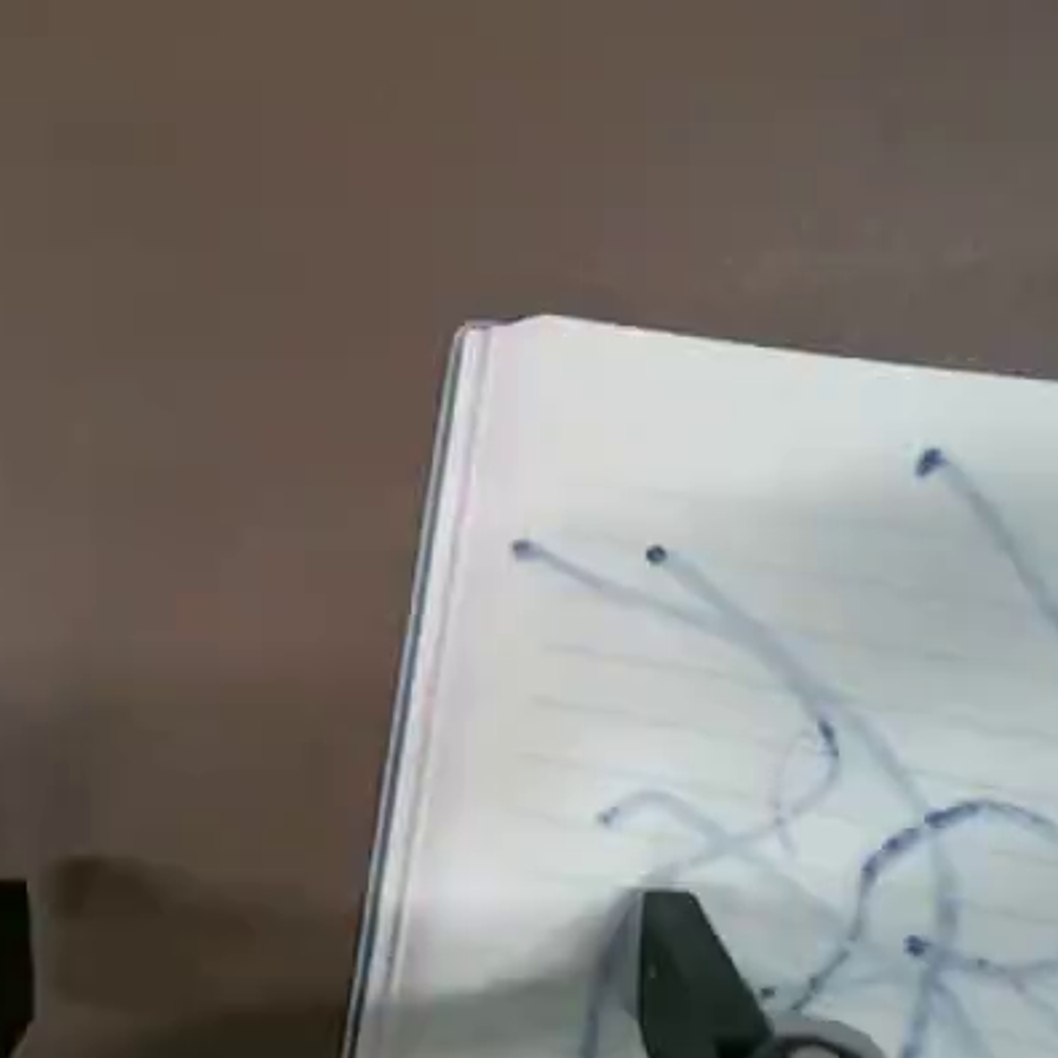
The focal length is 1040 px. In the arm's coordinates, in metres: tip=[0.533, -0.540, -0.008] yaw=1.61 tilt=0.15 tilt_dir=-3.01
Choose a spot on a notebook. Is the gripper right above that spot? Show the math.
Notebook: at (850, 650)
Where the gripper would land: (340, 901)
Offset right in the picture ≈ 0.073 m
Offset up in the picture ≈ 0.037 m
Picture right, in the arm's axes = (cos(yaw), sin(yaw)) = (cos(1.61), sin(1.61)) = (-0.039, 0.999)
Picture up, in the arm's axes = (-sin(yaw), cos(yaw)) = (-0.999, -0.039)
Move = offset right * picture right + offset up * picture up = 0.073 * (-0.039, 0.999) + 0.037 * (-0.999, -0.039) = (-0.040, 0.071) m
New position = tip + move = (0.533, -0.540) + (-0.040, 0.071) = (0.493, -0.469) m
Distance to move = sqrt((-0.040)^2 + 0.071^2) = 0.081 m
Lined up (within 0.02 m)? 0.081 >= 0.02, so no
